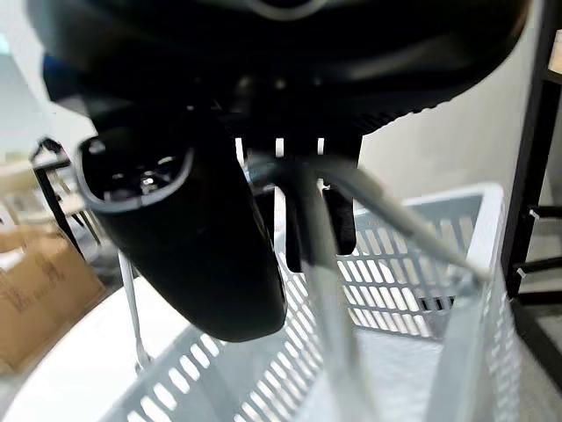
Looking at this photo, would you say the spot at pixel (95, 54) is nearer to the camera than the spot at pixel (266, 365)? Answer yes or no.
Yes

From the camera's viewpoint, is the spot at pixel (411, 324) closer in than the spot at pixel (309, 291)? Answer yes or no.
No

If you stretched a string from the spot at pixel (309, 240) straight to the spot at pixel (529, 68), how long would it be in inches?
~28.9 inches

